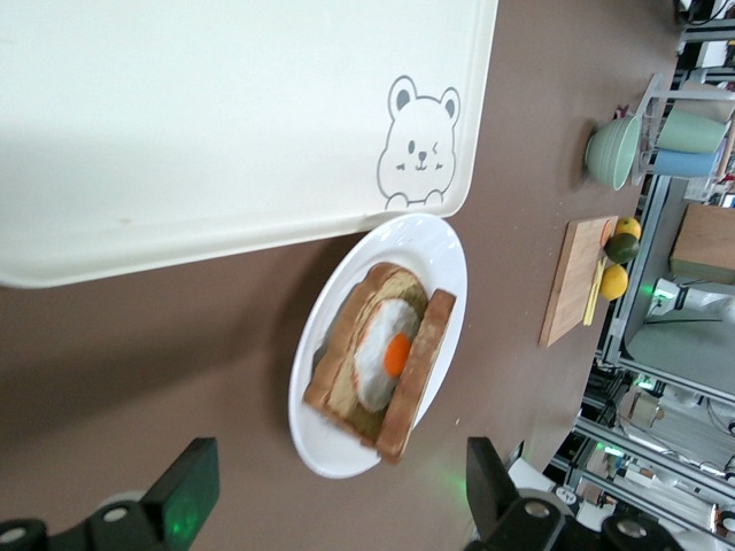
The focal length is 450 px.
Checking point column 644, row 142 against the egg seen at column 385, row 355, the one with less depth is the egg seen at column 385, row 355.
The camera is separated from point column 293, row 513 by 370 mm.
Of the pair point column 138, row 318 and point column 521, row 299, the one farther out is point column 521, row 299.
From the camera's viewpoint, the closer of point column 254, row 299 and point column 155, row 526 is point column 155, row 526.
